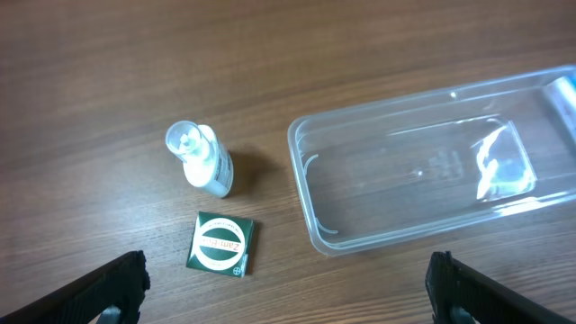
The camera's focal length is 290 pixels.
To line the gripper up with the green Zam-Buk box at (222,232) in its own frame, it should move 3 inches to the left and 6 inches down.
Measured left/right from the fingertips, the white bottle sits 3 inches to the left.
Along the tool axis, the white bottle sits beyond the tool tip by 6 inches.
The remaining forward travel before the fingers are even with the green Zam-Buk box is 7 inches.
